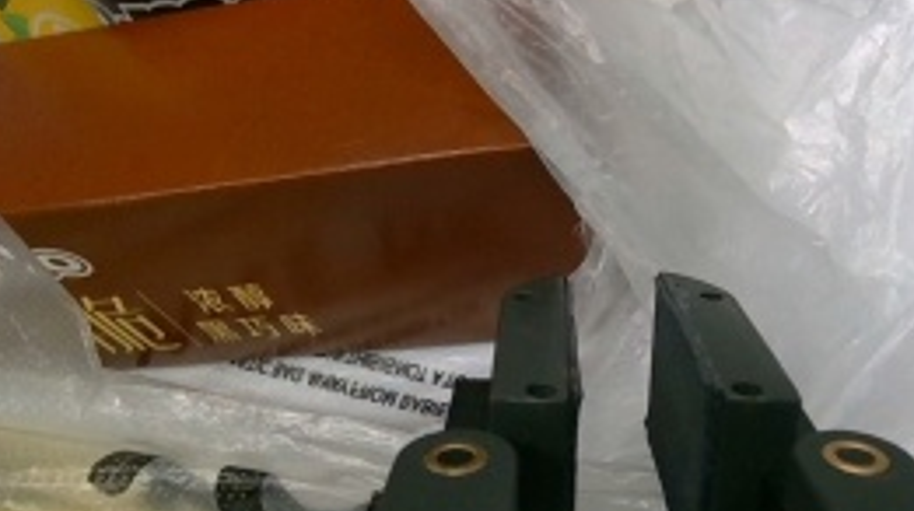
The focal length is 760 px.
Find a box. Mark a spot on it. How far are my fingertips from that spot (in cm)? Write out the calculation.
Where the fingertips would meet: at (605, 355), depth ≈ 11.2 cm
Box: at (274, 190), depth ≈ 11.9 cm
Forward = object depth - fingertip depth = 11.9 - 11.2 = 0.7 cm
Right of the fingertips ≈ -5.1 cm
Down from the fingertips ≈ -2.5 cm
Distance = sqrt(forward^2 + right^2 + down^2) = sqrt(0.7^2 + (-5.1)^2 + (-2.5)^2) = 5.7 cm
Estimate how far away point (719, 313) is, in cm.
9.0
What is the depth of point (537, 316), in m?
0.09
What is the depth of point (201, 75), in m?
0.13
